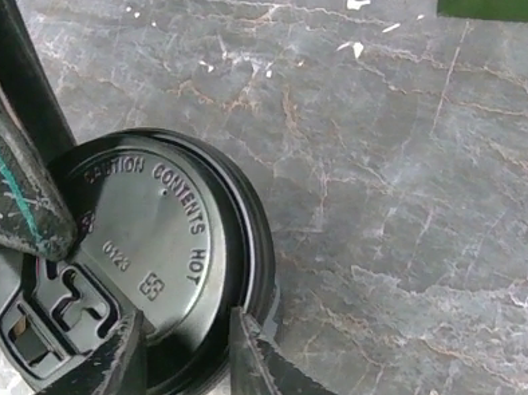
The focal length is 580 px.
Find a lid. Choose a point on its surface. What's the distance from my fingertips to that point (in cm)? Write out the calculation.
Where the fingertips would meet: pixel (188, 326), depth ≈ 15.0 cm
Lid: pixel (170, 256), depth ≈ 15.9 cm
Forward = object depth - fingertip depth = 15.9 - 15.0 = 0.9 cm
Right of the fingertips ≈ -0.5 cm
Down from the fingertips ≈ -1.8 cm
Total distance = √(forward² + right² + down²) = √(0.9² + (-0.5)² + (-1.8)²) = 2.1 cm
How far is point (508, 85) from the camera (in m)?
0.240
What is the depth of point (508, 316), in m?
0.219
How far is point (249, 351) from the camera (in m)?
0.119
